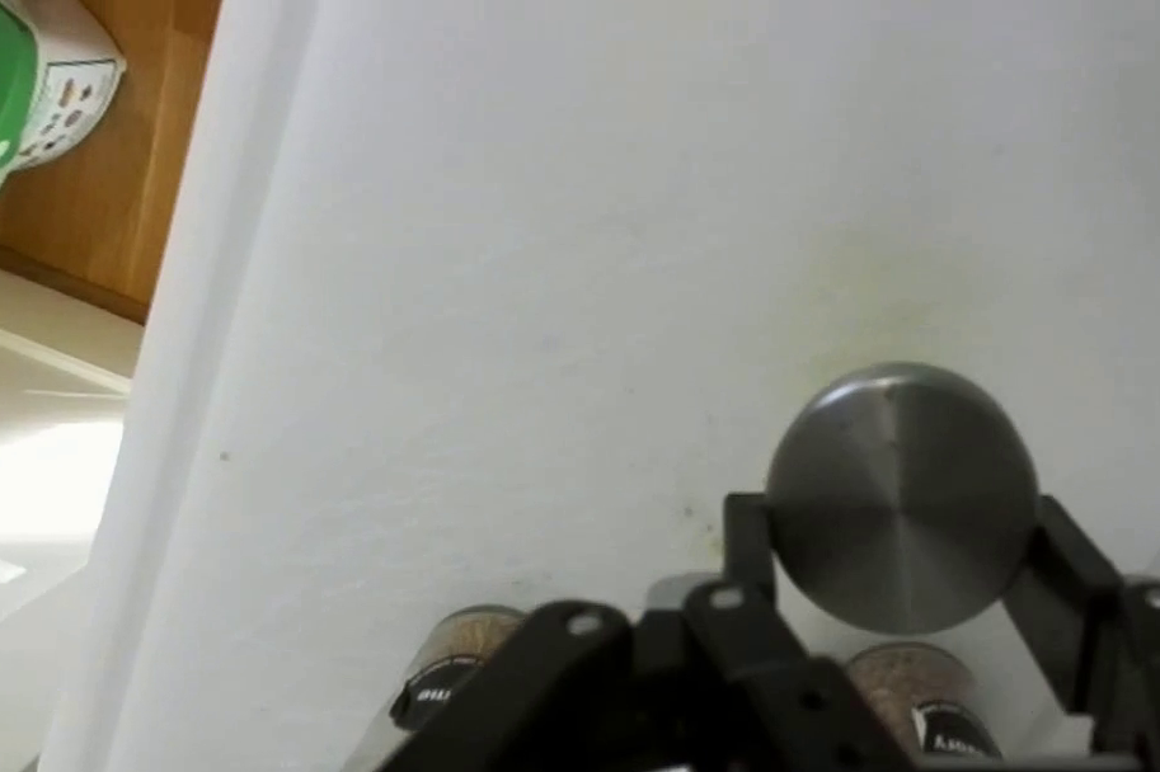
Is the lid-like metal disc farther from the camera than the white plastic cutting board at (563,220), or is it the other way around? the white plastic cutting board
Teleop here, how wide is the lid-like metal disc so I can set the jaws? No need to be exact. roughly 4cm
